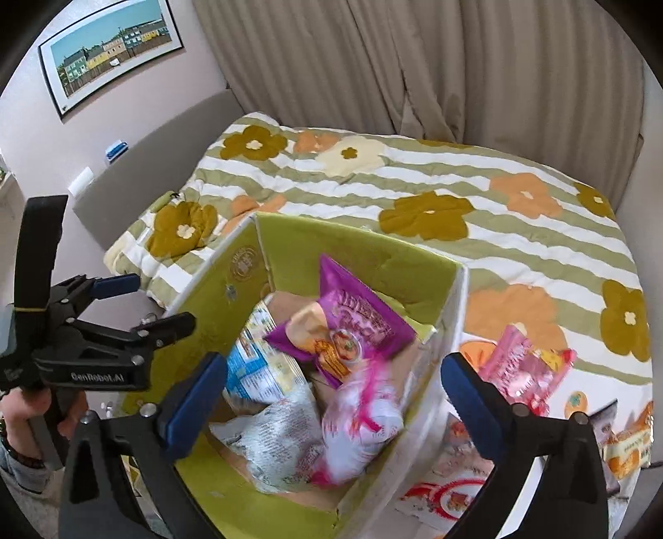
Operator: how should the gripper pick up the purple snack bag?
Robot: Pinch it gently by a sealed edge so the contents don't get crushed.
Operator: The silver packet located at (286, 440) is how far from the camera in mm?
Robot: 190 mm.
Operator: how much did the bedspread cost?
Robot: Can't tell from a photo.
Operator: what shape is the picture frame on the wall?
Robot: It's a rectangle, wider than it is tall.
